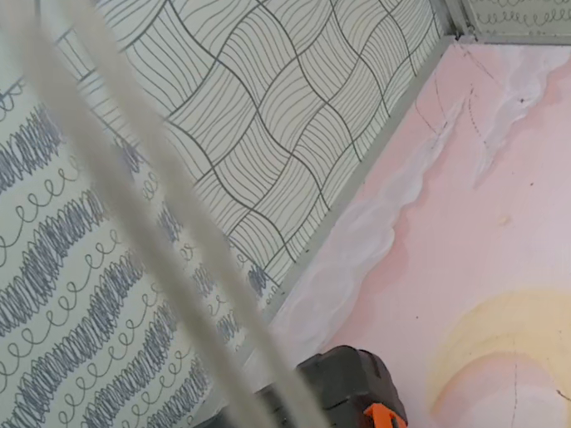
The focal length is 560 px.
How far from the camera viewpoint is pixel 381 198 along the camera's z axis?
58.6 centimetres

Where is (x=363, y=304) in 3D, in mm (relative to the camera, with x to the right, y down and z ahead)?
(73, 78, 516)

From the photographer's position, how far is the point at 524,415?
1.180 ft

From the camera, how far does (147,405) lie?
54.8 centimetres

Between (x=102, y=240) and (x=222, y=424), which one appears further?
(x=102, y=240)

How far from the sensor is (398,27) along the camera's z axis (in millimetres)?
680

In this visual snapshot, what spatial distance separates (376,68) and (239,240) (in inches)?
9.72

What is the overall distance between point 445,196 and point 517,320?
160mm

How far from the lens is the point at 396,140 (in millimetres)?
629

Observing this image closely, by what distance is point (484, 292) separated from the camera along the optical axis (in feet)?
1.45

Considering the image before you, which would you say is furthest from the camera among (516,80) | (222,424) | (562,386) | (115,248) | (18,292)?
(516,80)

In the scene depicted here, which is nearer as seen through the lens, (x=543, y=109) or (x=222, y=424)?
(x=222, y=424)

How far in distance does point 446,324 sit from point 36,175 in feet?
1.03

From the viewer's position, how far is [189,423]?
57.9 centimetres

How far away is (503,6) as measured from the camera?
681 millimetres

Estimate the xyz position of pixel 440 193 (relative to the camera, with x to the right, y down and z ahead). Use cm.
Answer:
(15.3, -2.0, 54.1)

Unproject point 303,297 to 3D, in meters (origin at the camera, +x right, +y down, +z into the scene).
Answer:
(0.022, 0.077, 0.569)

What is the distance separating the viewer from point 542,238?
1.438 feet

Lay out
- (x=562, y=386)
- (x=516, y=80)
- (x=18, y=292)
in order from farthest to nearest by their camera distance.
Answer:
(x=516, y=80)
(x=18, y=292)
(x=562, y=386)

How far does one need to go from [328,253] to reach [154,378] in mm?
189

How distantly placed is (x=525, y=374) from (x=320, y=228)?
29.8 cm

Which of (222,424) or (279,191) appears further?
(279,191)

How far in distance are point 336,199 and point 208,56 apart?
0.20 m
